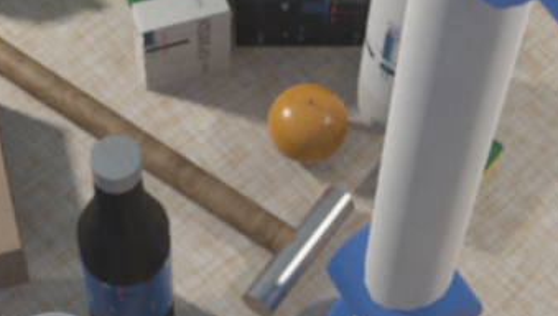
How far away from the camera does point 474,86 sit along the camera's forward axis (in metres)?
0.639

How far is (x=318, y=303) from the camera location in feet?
3.380

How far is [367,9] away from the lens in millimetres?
1100

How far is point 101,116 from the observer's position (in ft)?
3.523

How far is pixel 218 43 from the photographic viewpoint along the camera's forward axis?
1.094m

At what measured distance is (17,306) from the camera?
1.020m

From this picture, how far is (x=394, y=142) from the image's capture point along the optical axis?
28.31 inches

